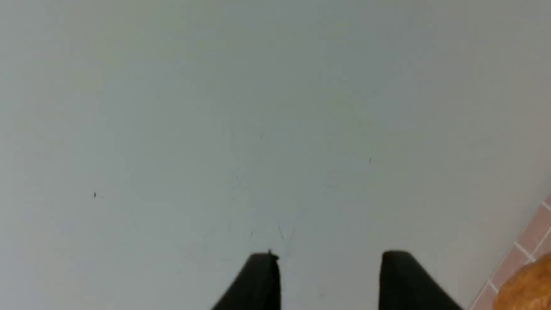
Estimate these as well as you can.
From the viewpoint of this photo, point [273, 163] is 59.0 centimetres away.
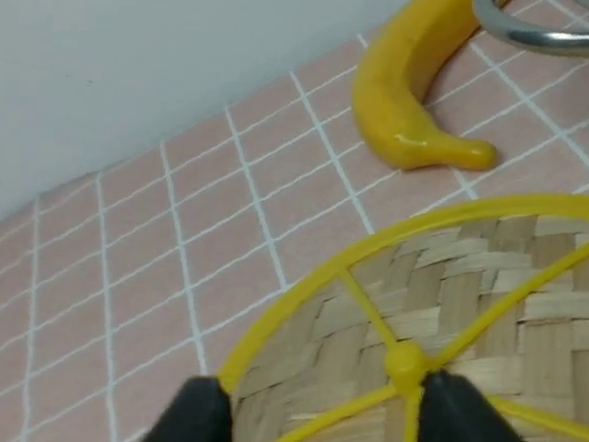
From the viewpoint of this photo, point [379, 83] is 44.2 centimetres away.
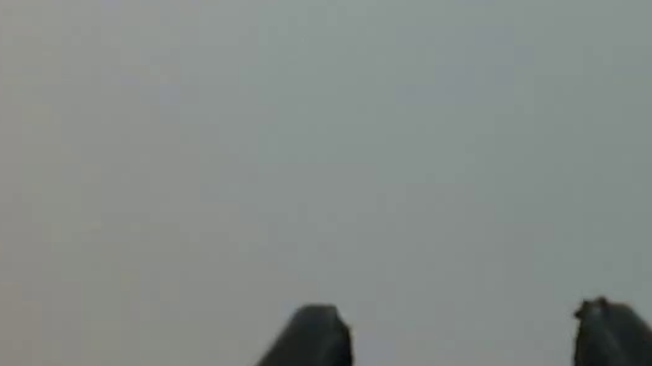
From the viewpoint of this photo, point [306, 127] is 49.1 centimetres away.
